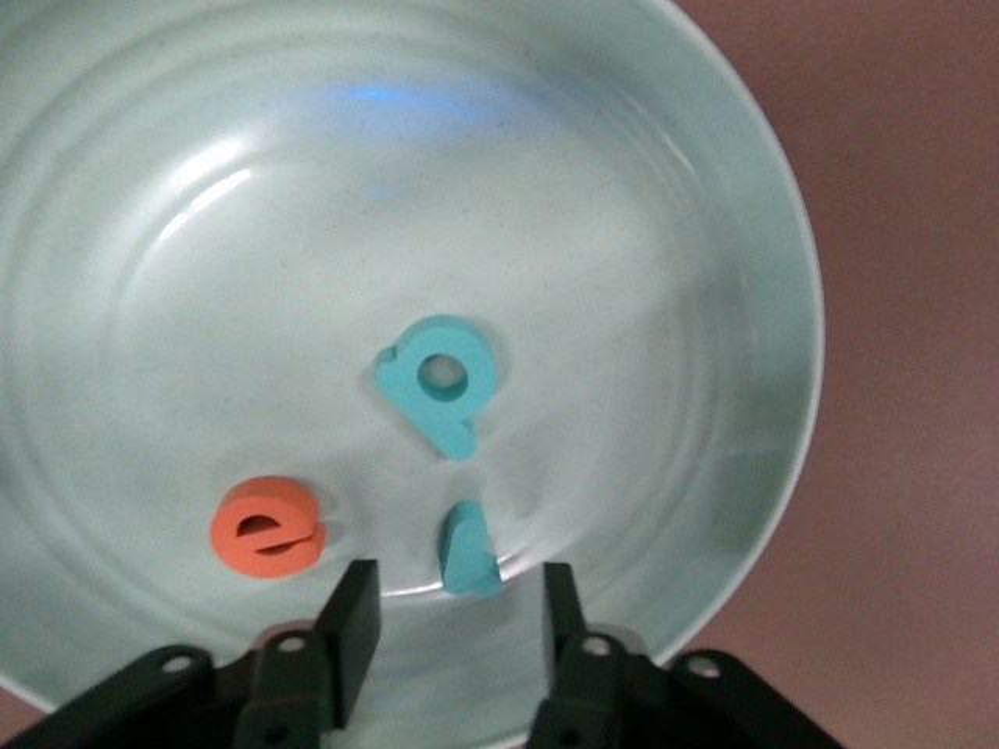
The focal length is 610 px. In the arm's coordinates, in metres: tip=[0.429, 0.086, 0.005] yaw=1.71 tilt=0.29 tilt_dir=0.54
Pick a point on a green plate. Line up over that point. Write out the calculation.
Green plate: pixel (750, 234)
Going straight down, the gripper lands at: (463, 596)
Error right in the picture ≈ 0.065 m
Error up in the picture ≈ 0.096 m
Picture right, in the arm's axes = (cos(yaw), sin(yaw)) = (cos(1.71), sin(1.71)) = (-0.139, 0.990)
Picture up, in the arm's axes = (-sin(yaw), cos(yaw)) = (-0.990, -0.139)
Move = error right · picture right + error up · picture up = 0.065 · (-0.139, 0.990) + 0.096 · (-0.990, -0.139) = (-0.104, 0.051) m
Goal = tip + move = (0.429, 0.086) + (-0.104, 0.051) = (0.325, 0.137) m
Length of the move = √((-0.104)² + 0.051²) = 0.116 m
Lined up already (within 0.02 m)? 0.116 ≥ 0.02, so no
